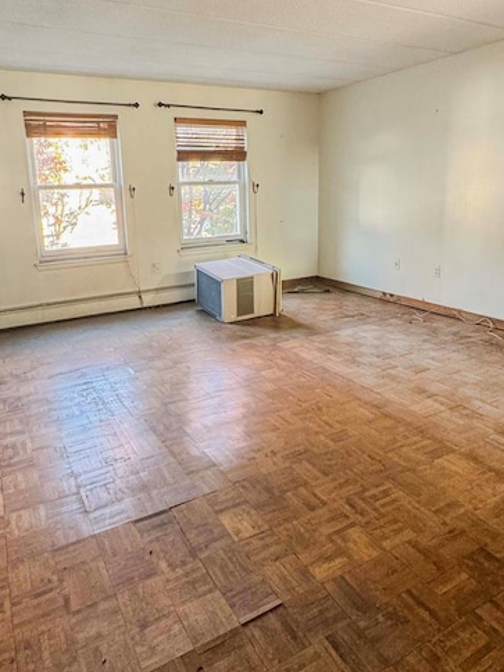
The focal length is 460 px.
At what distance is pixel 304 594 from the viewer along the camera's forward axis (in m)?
1.57

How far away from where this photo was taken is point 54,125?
3.84m

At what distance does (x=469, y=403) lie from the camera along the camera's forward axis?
2.76 metres

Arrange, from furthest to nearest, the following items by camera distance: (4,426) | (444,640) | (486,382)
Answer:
(486,382), (4,426), (444,640)

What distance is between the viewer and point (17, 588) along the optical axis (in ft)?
5.20

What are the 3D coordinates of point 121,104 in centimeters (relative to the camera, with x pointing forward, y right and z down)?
(405, -124, -221)

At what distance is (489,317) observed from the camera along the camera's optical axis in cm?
408

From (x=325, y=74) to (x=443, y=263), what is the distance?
2.13 meters

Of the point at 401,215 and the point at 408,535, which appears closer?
the point at 408,535

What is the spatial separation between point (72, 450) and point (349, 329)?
8.27ft

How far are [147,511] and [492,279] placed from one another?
3.40m

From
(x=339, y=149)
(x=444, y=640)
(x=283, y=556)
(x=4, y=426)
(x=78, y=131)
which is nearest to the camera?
(x=444, y=640)

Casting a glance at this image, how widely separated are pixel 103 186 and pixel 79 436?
8.96 ft

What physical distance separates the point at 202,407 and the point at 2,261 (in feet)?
8.36

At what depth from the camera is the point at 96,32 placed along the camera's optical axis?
2.73 meters

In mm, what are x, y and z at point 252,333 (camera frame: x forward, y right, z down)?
(4005, -13, -59)

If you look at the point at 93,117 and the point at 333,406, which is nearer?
the point at 333,406

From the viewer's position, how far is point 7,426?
99.8 inches

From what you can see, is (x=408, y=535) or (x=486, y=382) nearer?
(x=408, y=535)

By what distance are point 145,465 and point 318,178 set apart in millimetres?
4322

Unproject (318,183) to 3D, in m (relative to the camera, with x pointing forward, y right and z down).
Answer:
(5.49, 0.80, -1.90)

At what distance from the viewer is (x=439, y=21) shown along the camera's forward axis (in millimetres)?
2876

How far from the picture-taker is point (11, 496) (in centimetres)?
202
